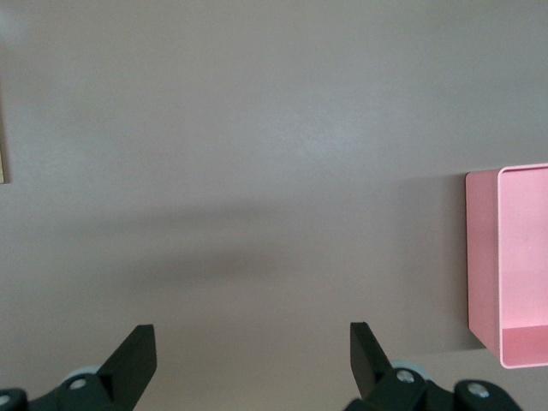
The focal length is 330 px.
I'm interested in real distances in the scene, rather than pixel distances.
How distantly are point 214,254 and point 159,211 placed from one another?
12.4 centimetres

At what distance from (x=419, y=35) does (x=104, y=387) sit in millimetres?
641

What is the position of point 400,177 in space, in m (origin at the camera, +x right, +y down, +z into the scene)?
(0.219, -0.052, 0.584)

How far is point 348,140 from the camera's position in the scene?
575 mm

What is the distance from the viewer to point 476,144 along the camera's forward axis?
57.8cm

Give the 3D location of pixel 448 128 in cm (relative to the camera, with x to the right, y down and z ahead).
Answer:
(30.0, -13.8, 57.4)

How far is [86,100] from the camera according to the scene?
0.562 m

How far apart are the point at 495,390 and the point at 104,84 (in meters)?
0.641

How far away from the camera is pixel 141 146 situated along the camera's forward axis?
22.55 inches

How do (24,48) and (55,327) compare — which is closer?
(24,48)

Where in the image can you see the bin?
[507, 265]

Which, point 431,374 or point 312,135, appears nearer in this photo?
point 312,135

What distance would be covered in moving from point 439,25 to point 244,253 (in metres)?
0.515

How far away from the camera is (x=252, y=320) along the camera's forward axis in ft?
2.006

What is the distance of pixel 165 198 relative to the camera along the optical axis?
58.4 centimetres

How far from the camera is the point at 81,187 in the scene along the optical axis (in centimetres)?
57.9

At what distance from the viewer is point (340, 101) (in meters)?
0.567
